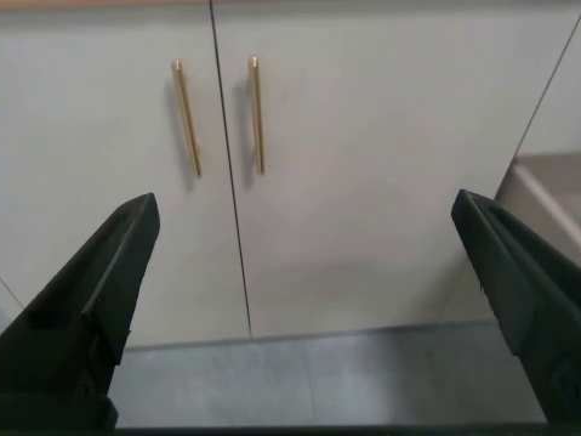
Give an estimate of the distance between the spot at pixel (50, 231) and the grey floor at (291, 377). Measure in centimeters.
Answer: 57.4cm.
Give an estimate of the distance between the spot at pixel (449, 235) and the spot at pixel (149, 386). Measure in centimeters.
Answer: 68.5cm.
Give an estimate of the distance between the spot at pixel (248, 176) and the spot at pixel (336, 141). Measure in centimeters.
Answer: 12.7cm.
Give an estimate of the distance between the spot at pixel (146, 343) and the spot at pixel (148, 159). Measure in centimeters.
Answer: 45.2cm.
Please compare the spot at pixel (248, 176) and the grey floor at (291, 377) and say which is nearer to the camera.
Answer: The spot at pixel (248, 176).
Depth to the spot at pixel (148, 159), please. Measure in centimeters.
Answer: 49.8cm.
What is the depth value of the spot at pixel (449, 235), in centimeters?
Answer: 68.0cm.
